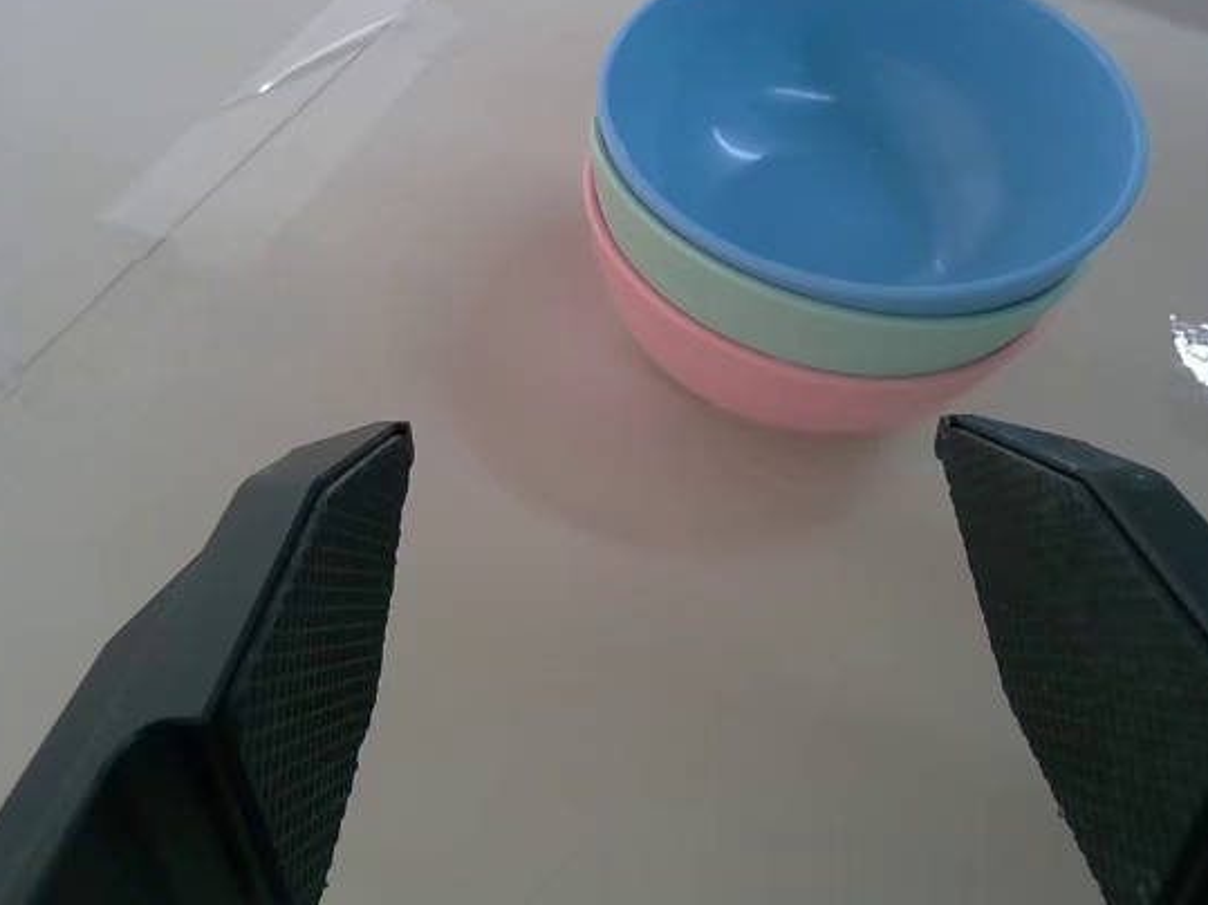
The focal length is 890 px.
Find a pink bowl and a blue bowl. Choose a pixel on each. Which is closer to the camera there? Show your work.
Pink bowl: at (772, 390), depth ≈ 21.0 cm
Blue bowl: at (872, 126), depth ≈ 28.0 cm
Compare the depths: 21.0 < 28.0
Closer: pink bowl
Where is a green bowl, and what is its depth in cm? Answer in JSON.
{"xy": [772, 321], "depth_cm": 19.3}
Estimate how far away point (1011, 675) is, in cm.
8.7
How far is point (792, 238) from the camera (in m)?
0.271
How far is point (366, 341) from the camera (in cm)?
26.3
